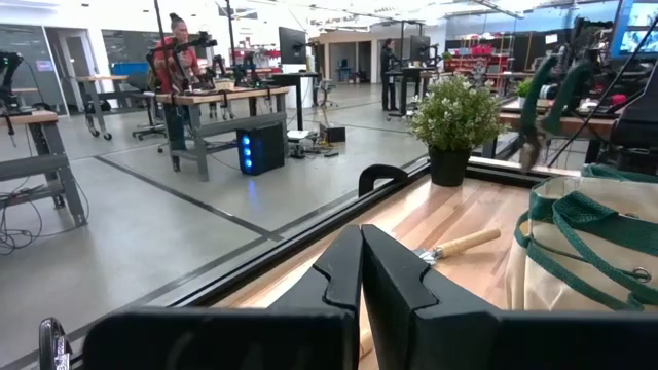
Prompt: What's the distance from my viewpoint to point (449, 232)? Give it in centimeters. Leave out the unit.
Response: 50.5

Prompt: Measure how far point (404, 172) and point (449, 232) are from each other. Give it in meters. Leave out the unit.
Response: 0.227

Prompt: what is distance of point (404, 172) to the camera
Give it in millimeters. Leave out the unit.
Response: 707

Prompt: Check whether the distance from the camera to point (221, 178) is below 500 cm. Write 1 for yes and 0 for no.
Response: 1

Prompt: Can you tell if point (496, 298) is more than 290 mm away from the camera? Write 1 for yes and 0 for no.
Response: 1

